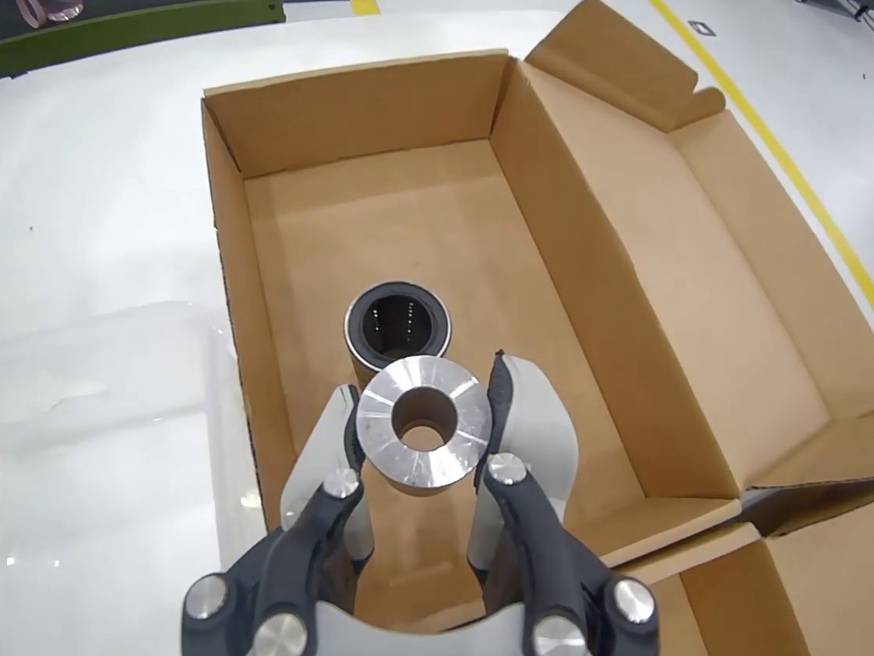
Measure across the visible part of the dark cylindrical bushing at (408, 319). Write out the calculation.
Physical size ≈ 5.0 cm
Edge pixels: (346, 342), (444, 307)
Size in pixels = sqrt((444 - 346)^2 + (342 - 307)^2) = 104 px
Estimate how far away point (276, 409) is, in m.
0.204
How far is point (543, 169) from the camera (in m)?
0.249
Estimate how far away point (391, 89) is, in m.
0.246
